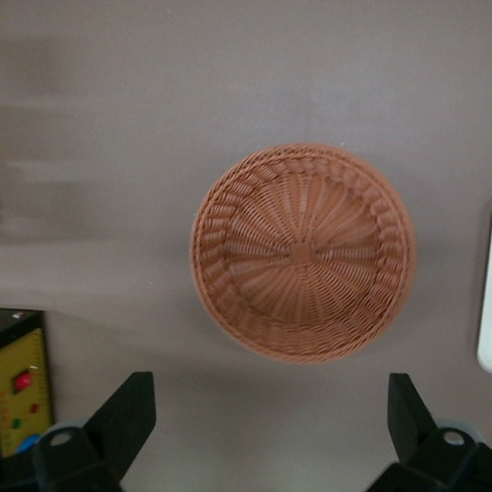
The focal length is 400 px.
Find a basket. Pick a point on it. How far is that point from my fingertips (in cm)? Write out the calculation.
Where the fingertips would meet: pixel (274, 378), depth ≈ 16.3 cm
Basket: pixel (302, 255), depth ≈ 55.7 cm
Ahead = object depth - fingertip depth = 55.7 - 16.3 = 39.4 cm
Right of the fingertips ≈ 1.0 cm
Down from the fingertips ≈ -4.6 cm
Straight-line distance = √(ahead² + right² + down²) = √(39.4² + 1.0² + (-4.6)²) = 39.7 cm
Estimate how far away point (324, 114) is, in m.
0.531
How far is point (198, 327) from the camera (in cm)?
60.3
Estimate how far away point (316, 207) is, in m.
0.542
